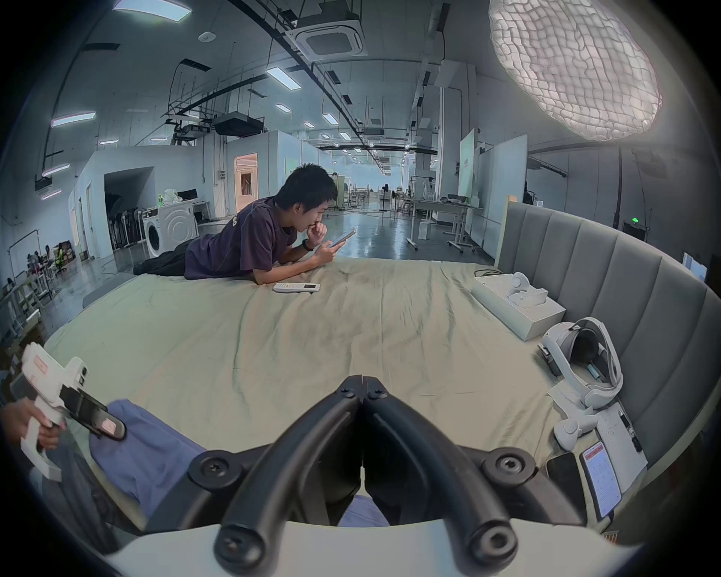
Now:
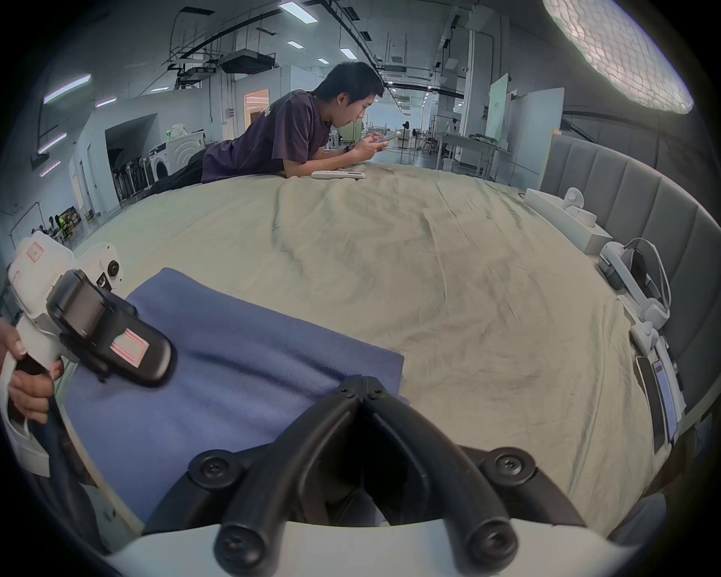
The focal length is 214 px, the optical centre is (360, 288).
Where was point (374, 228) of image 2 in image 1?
[305, 370]
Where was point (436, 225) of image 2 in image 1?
[358, 358]
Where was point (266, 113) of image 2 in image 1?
[234, 222]
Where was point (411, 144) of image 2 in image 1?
[392, 205]
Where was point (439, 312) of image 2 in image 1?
hidden
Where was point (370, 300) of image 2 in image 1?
hidden
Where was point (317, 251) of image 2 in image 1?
[260, 395]
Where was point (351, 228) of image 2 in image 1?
[287, 370]
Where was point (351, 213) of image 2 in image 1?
[292, 351]
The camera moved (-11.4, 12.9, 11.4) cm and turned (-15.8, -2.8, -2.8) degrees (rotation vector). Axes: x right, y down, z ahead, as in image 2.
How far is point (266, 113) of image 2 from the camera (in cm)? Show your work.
Same point in image 1: (234, 222)
Lens distortion: too large to triangulate
Estimated depth ≈ 51.2 cm
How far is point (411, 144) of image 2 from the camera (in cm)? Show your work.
Same point in image 1: (392, 205)
Lens distortion: too large to triangulate
Estimated depth ≈ 538.7 cm
